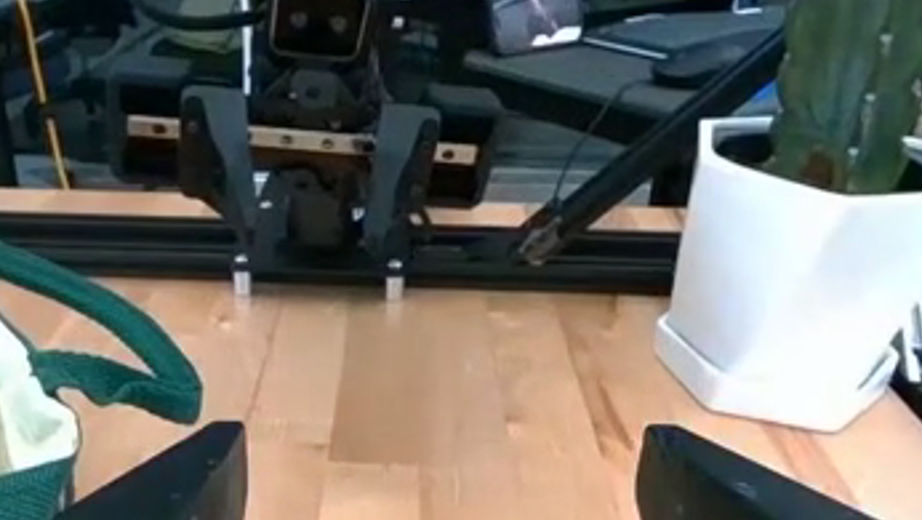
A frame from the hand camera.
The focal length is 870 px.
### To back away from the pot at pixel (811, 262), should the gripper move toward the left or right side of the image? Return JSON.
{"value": "left"}

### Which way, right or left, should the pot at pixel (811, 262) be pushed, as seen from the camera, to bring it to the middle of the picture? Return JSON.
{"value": "left"}

